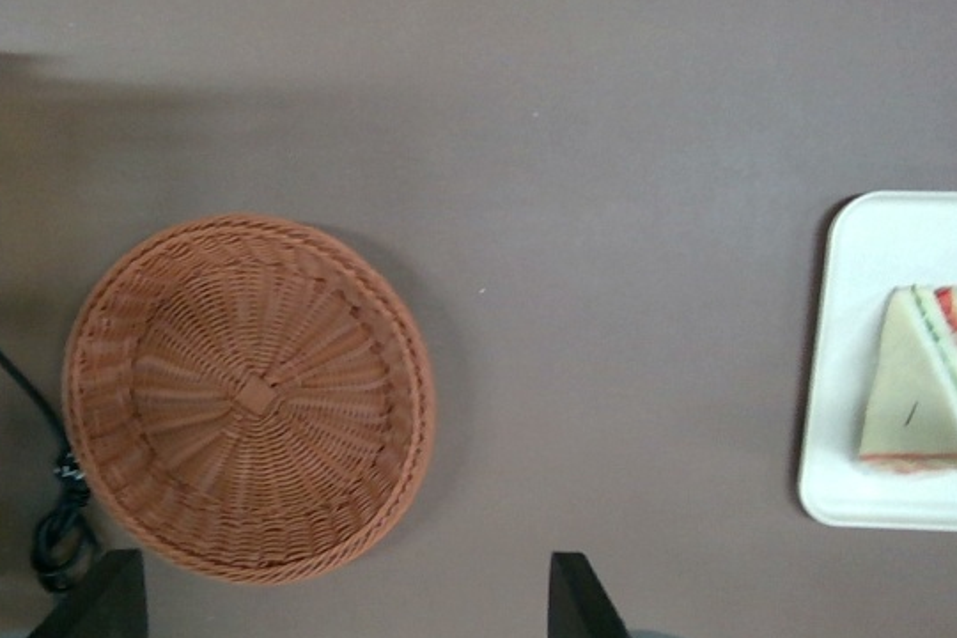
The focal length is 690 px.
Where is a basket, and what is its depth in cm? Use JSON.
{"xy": [250, 387], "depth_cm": 56.3}
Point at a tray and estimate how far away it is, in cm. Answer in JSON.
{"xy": [892, 240], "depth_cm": 52.1}
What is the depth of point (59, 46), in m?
0.548
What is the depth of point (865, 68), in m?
0.505
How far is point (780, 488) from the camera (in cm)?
56.3
